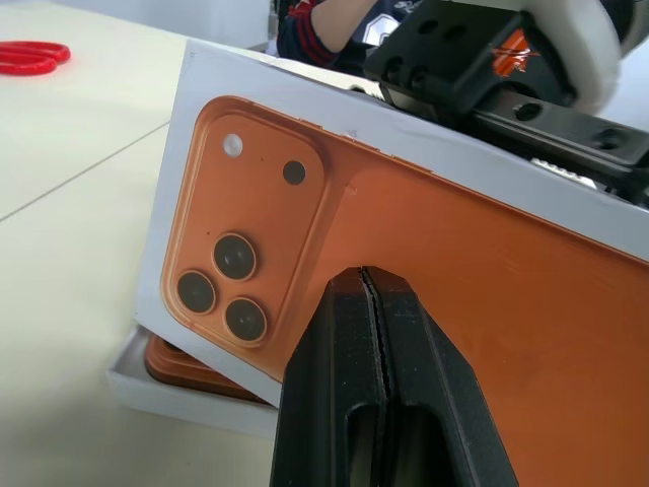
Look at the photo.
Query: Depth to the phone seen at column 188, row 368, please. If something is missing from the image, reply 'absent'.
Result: about 0.144 m
